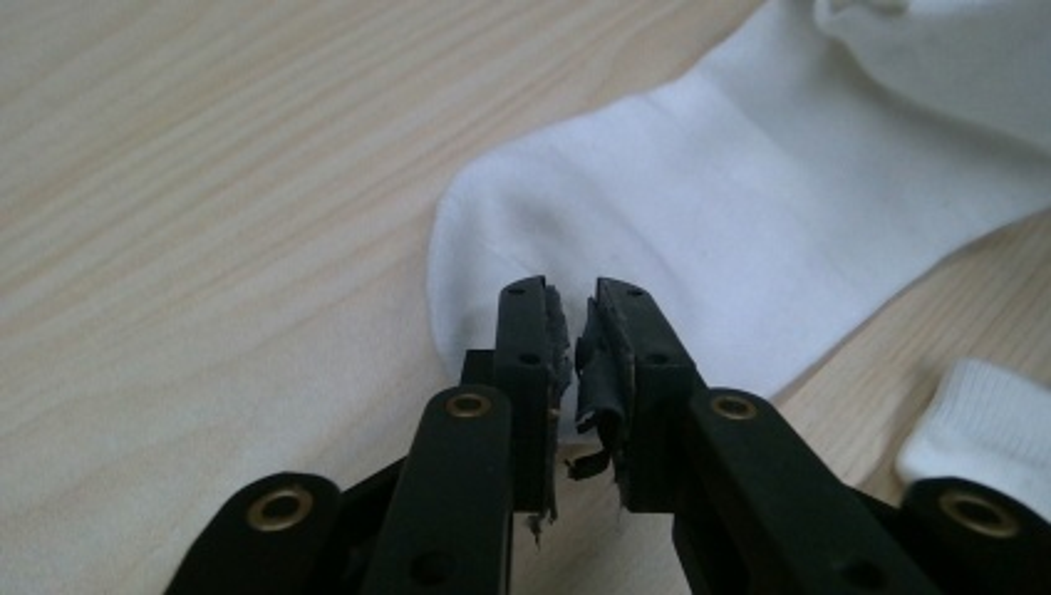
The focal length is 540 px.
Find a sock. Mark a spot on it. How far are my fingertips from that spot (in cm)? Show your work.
Where the fingertips would meet: at (571, 333), depth ~ 11.4 cm
Sock: at (767, 189), depth ~ 14.1 cm
Ahead = object depth - fingertip depth = 14.1 - 11.4 = 2.7 cm
Right of the fingertips ~ 5.4 cm
Down from the fingertips ~ -3.6 cm
Straight-line distance = sqrt(ahead**2 + right**2 + down**2) = sqrt(2.7**2 + 5.4**2 + (-3.6)**2) = 7.0 cm
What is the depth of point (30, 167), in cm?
13.4
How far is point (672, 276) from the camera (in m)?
0.125
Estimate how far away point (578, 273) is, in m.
0.111
